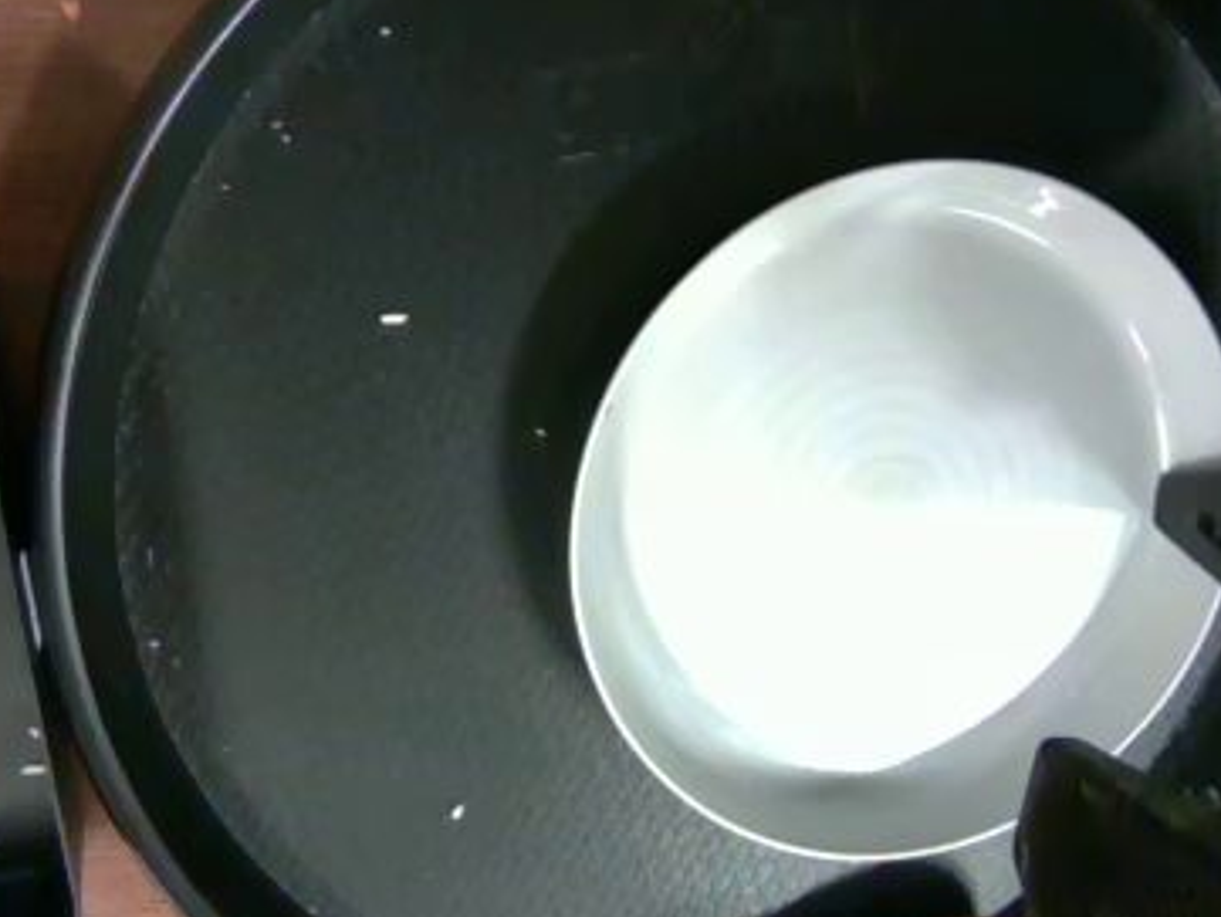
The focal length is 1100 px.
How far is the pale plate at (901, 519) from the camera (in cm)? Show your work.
Physical size: about 19.6 cm
Opposite edges: (860, 857), (942, 162)
Size in pixels = sqrt((942 - 860)^2 + (857 - 162)^2) = 700 px
Depth = focal length * physical size / size in pixels = 1100 * 19.6 / 700 = 30.8 cm
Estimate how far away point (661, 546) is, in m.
0.291
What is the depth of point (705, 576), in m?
0.295
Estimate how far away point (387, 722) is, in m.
0.287
